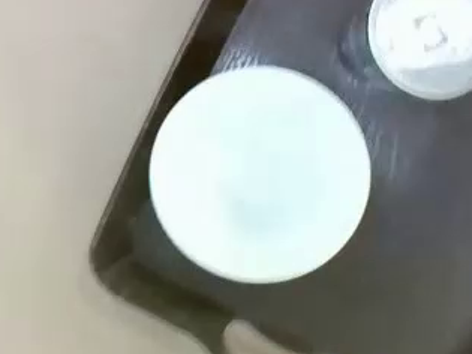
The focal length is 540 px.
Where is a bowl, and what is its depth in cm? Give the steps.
Position in the image: (258, 173)
Opposite edges: (149, 174), (370, 174)
Size in pixels = 370 − 149 = 221 px
Real size ≈ 11.5 cm
Distance = focal length × real size / size in pixels = 540 × 11.5 / 221 = 28.1 cm
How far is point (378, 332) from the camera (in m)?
0.355
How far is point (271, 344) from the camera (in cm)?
36.6
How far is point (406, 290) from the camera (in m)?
0.344
